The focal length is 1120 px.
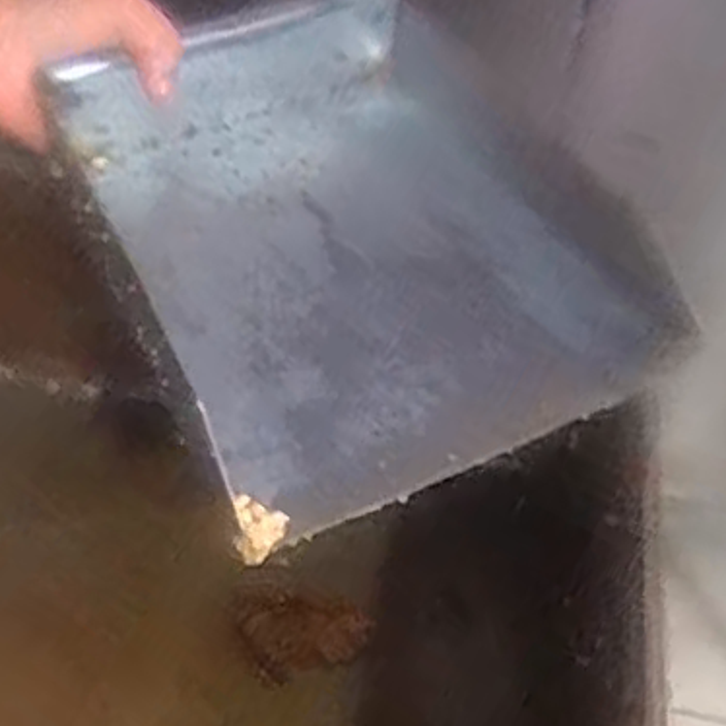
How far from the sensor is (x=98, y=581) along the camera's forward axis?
2.106ft

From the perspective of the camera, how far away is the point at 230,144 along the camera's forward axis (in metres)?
0.60

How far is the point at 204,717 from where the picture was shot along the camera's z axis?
1.942ft

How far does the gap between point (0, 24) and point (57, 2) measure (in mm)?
27

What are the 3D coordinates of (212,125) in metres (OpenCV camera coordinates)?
(-0.082, -0.129, 0.608)

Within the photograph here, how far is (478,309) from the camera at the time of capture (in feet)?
1.68

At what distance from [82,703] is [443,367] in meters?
0.28

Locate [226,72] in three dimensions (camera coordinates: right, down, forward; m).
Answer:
(-0.075, -0.159, 0.613)

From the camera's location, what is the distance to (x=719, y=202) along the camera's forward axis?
123.6 cm

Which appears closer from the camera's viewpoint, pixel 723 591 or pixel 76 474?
pixel 76 474

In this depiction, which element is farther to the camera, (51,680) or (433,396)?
(51,680)

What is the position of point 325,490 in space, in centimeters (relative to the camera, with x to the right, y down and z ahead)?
(-1.5, 5.1, 44.5)

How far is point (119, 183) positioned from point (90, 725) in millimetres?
285

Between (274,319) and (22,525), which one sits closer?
(274,319)

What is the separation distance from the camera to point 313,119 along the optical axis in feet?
1.99

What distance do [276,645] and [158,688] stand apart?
6.9cm

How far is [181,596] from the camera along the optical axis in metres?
0.63

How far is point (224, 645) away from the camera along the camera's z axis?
61.5 centimetres

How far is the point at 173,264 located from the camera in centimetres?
52.4

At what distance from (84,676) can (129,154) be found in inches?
11.14

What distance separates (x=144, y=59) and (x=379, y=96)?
0.14 metres

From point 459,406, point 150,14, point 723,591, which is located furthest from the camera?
point 723,591

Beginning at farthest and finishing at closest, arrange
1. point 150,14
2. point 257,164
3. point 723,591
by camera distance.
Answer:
point 723,591
point 257,164
point 150,14
